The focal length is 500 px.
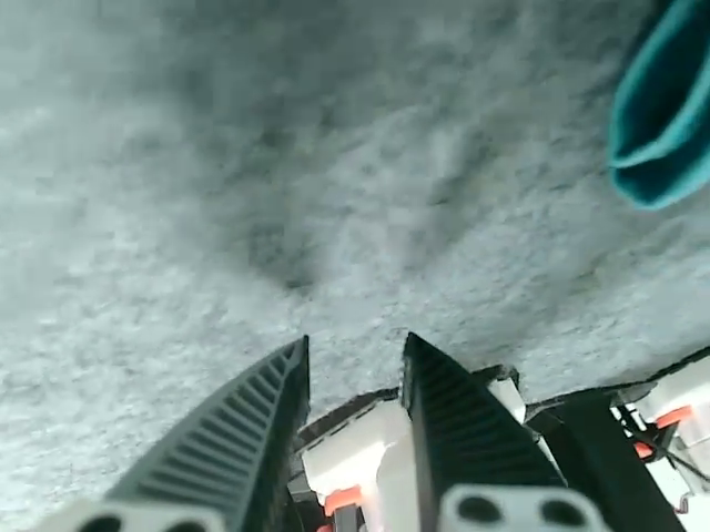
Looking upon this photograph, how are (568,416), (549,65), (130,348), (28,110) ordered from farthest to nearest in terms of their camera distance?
1. (568,416)
2. (130,348)
3. (549,65)
4. (28,110)

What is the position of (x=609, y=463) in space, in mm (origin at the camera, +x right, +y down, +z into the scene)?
(134, 103, 263)

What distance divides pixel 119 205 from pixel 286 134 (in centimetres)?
3.2

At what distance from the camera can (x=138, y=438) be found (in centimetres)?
16.4

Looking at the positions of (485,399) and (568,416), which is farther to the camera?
(568,416)

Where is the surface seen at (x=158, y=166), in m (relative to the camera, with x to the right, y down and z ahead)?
(-0.033, -0.017, 0.084)

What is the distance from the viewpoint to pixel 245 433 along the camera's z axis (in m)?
0.09

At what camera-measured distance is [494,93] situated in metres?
0.09

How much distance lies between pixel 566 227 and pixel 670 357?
0.19m

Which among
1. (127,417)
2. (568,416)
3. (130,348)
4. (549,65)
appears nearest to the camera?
(549,65)

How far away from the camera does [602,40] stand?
90mm

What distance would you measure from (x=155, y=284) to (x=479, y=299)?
95 millimetres

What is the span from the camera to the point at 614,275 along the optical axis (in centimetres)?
17.2

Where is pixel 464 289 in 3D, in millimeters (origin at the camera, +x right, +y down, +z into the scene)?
(33, 7, 148)

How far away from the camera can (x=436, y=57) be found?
0.08 m

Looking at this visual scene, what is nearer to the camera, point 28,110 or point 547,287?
point 28,110

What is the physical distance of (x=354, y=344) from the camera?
0.15 metres

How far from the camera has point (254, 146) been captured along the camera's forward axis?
87 mm

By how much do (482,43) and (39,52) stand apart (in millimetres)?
66

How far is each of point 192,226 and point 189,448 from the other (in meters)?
0.04

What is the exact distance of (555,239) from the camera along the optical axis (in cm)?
14.1

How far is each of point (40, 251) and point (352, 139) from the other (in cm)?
6.0
